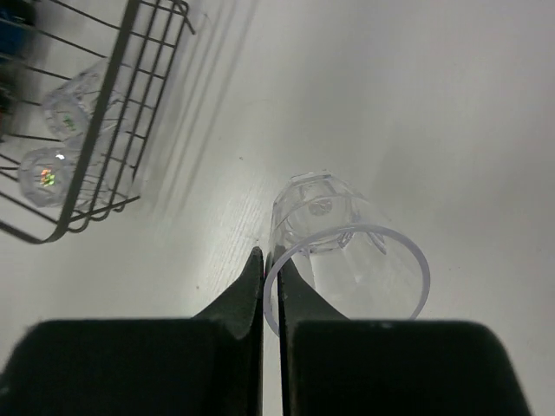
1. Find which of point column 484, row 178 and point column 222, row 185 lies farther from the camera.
Point column 222, row 185.
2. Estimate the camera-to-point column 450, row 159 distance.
11.2 in.
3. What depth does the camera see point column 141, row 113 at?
13.6 in.
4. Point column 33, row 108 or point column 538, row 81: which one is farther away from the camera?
Point column 33, row 108.
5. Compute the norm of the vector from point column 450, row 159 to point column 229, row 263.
8.7 in.
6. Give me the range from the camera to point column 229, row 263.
13.1 in.
